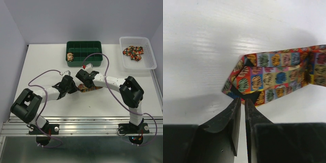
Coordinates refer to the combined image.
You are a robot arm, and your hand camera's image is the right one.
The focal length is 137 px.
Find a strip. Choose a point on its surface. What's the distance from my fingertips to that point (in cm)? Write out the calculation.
Where the fingertips would meet: pixel (242, 100), depth: about 14.9 cm
Strip: pixel (282, 76), depth: about 20.2 cm
Ahead = object depth - fingertip depth = 20.2 - 14.9 = 5.3 cm
Right of the fingertips: about 5.6 cm
Down from the fingertips: about -2.9 cm
Distance = sqrt(ahead^2 + right^2 + down^2) = sqrt(5.3^2 + 5.6^2 + (-2.9)^2) = 8.2 cm
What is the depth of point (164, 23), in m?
0.126
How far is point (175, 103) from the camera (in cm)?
14.3
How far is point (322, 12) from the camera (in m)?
0.244
